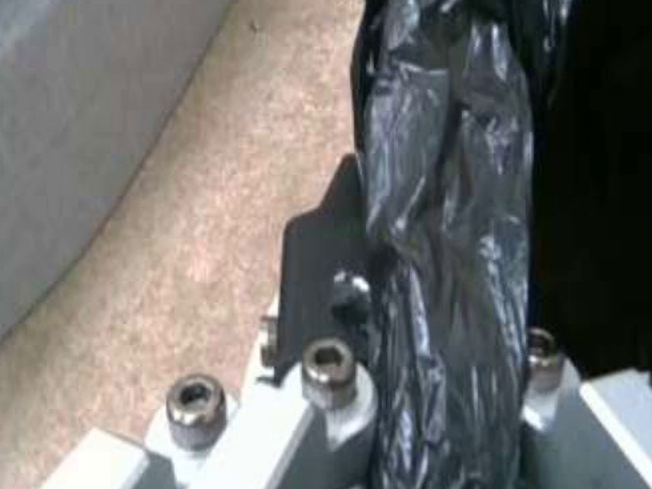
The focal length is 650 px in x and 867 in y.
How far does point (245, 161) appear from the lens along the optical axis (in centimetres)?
56.6

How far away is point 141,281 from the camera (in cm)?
52.3

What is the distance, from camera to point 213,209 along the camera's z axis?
1.797 ft

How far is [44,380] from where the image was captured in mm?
494

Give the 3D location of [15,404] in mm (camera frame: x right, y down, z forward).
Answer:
(-240, 92, 487)

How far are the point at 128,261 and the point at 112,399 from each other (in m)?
0.096

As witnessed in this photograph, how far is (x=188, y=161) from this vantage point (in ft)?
1.898

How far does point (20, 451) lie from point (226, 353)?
0.527ft

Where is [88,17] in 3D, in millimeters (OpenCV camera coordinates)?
(-182, -130, 477)

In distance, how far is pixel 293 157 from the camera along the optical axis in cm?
56.0

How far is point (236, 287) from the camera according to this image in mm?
509

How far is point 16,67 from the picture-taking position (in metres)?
0.431

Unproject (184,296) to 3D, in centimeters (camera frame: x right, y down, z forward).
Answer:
(-11.4, 3.1, 51.2)

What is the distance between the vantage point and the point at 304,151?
1.844ft

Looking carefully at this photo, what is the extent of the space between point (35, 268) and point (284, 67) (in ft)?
0.865
